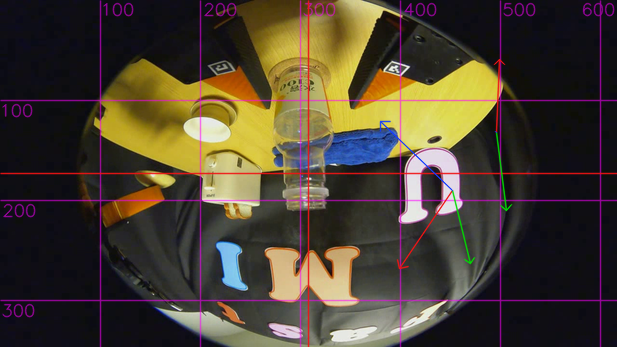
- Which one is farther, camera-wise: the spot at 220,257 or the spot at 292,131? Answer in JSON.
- {"estimate": "spot at 220,257"}
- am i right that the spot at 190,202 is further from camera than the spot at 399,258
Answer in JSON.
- {"estimate": true}
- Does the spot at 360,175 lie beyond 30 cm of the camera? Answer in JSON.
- {"estimate": true}
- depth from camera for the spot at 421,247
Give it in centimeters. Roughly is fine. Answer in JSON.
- {"estimate_cm": 35}
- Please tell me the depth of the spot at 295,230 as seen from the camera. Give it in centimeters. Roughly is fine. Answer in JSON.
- {"estimate_cm": 48}
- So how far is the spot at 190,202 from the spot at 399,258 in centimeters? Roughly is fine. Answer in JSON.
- {"estimate_cm": 89}
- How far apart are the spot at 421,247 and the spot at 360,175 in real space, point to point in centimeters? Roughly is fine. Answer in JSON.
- {"estimate_cm": 37}
